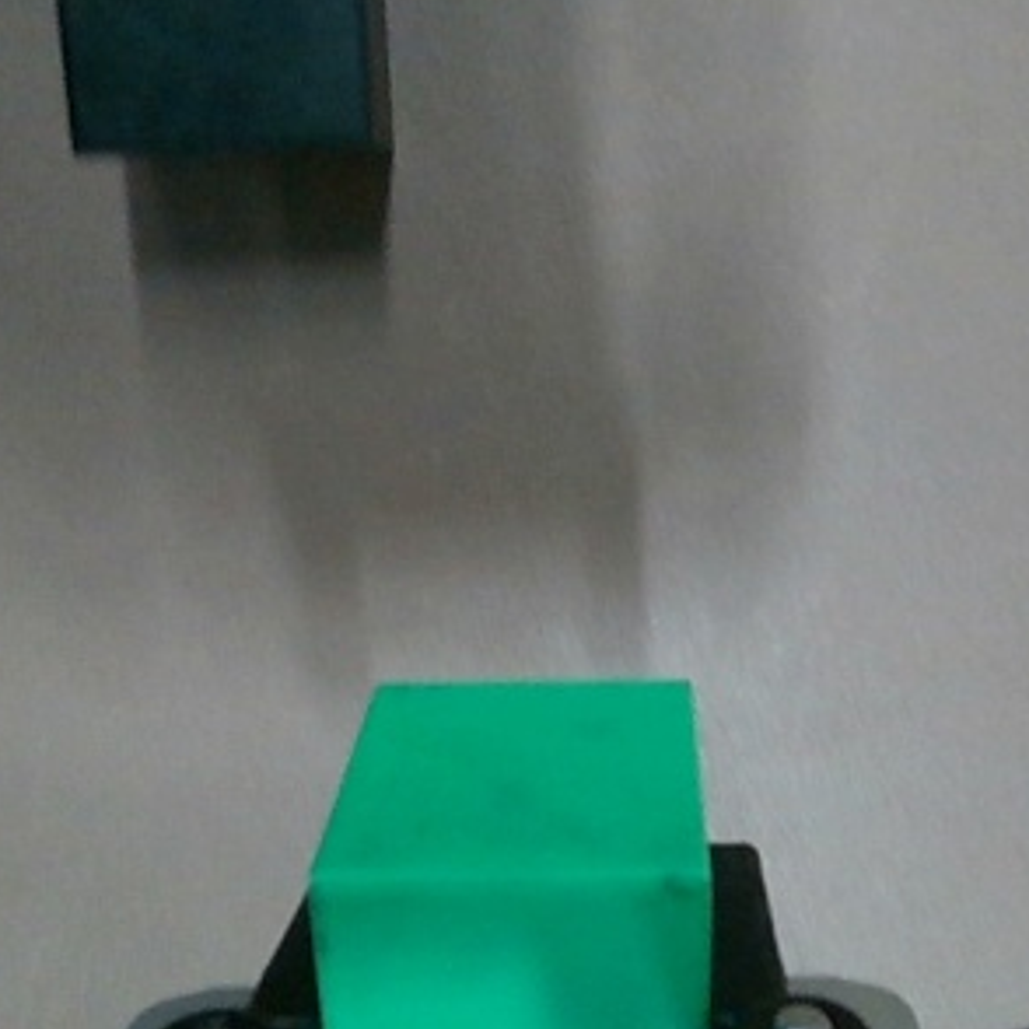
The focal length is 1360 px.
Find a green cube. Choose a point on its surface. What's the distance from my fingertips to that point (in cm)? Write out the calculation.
Where the fingertips would meet: pixel (538, 918), depth ≈ 16.4 cm
Green cube: pixel (512, 960), depth ≈ 12.0 cm
Forward = object depth - fingertip depth = 12.0 - 16.4 = -4.4 cm
Right of the fingertips ≈ 0.1 cm
Down from the fingertips ≈ -1.2 cm
Total distance = √(forward² + right² + down²) = √((-4.4)² + 0.1² + (-1.2)²) = 4.6 cm
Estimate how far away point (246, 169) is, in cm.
18.9
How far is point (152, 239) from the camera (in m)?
0.190
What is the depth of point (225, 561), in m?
0.199
